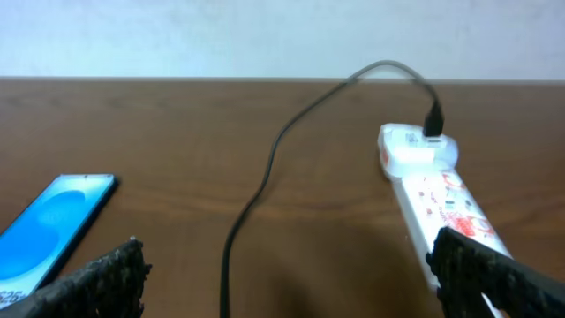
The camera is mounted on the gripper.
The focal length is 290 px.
How far ahead, along the approach direction, is the socket @ (433, 191) from the gripper fingers, in cm? A rough figure will do. Write numbers in words.
Answer: seventeen centimetres
The socket @ (433, 191), left or right of the fingertips, and how much, in cm? A rough figure will do. Write numbers in words.
Answer: right fifteen centimetres
